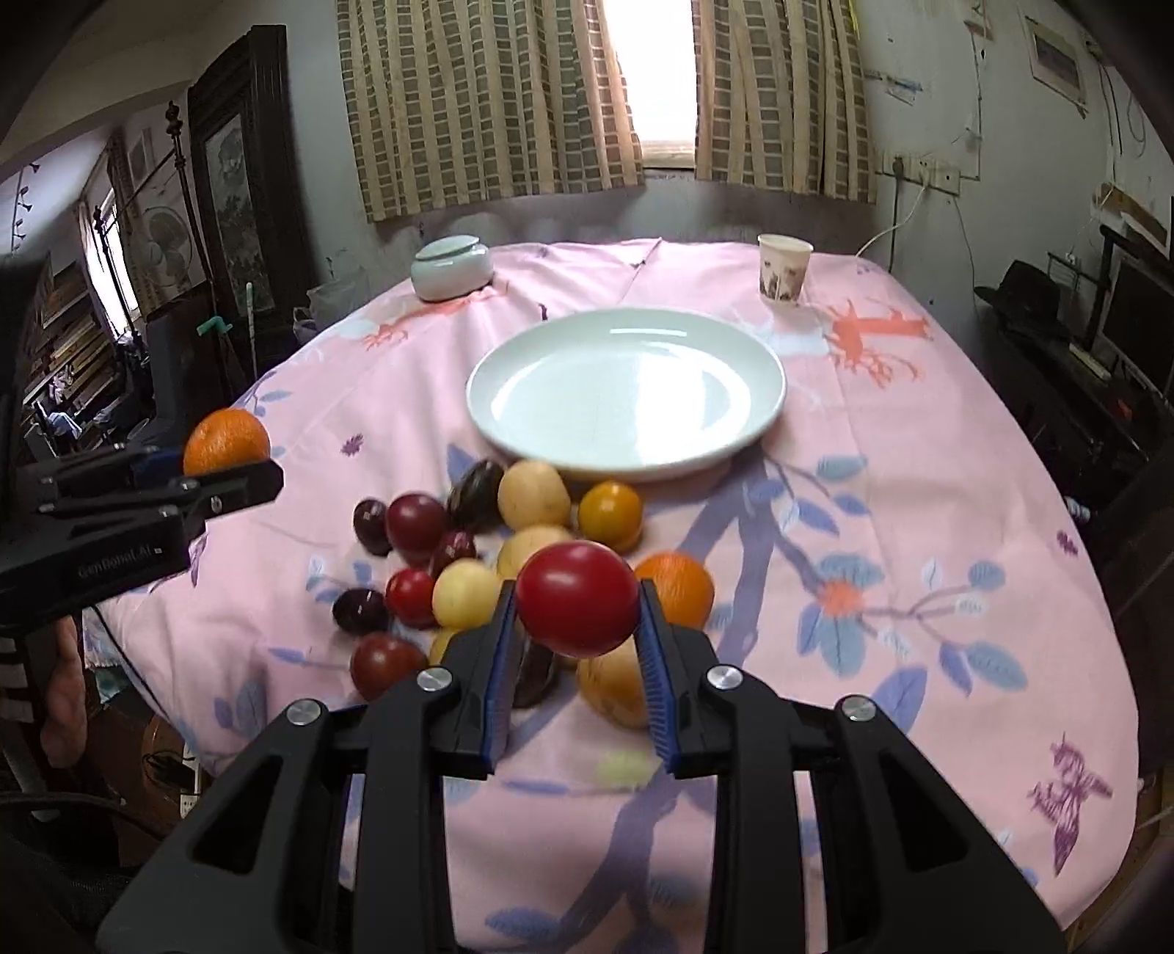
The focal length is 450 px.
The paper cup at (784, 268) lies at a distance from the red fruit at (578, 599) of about 52.3 cm.
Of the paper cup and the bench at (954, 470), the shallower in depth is the bench.
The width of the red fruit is 3.0 cm.
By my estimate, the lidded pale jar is 62.5 cm from the camera.
